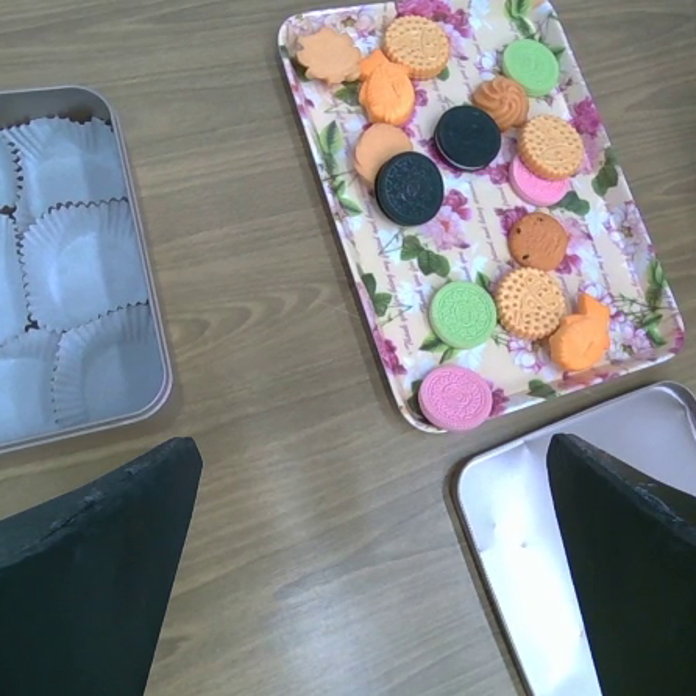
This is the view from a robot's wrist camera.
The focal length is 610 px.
(1) Which thirds line could the pink cookie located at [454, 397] reach without crossing the centre of the frame: right or left?
Solution: Right
(2) Of two statements, 'the pink cookie is left of the centre' and 'the pink cookie is right of the centre', which is true, the second or the first?
Solution: The second
(3) Which side of the image, right or left, is farther from the beige waffle round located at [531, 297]?
Solution: Left
